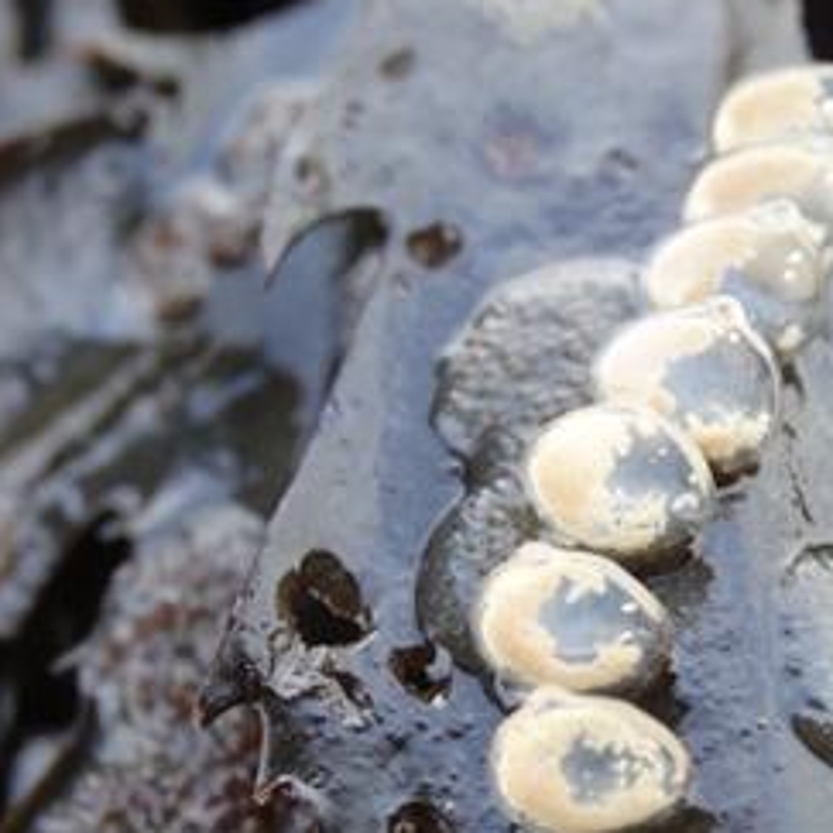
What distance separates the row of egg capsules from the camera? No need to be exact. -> 92 mm.
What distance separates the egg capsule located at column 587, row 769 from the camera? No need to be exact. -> 86 mm.
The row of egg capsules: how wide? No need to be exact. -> 5 mm.
